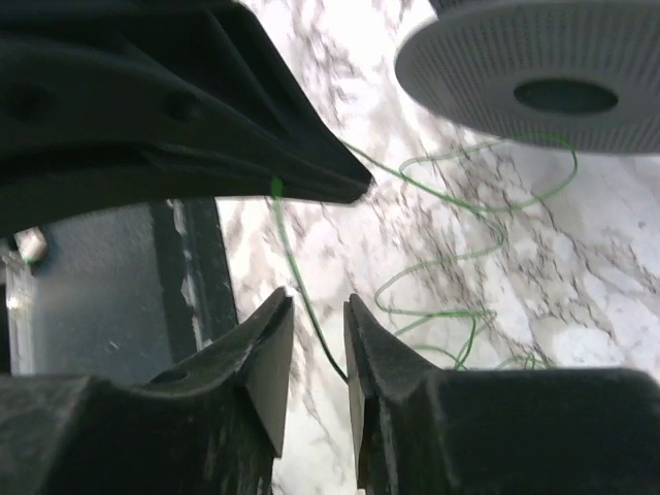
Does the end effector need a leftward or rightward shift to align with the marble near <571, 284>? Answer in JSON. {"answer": "right"}
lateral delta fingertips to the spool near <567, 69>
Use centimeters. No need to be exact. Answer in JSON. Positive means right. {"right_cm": 11}
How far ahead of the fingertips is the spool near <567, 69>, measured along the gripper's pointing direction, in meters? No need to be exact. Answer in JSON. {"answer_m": 0.10}
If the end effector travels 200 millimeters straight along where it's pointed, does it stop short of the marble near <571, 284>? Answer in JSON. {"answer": false}
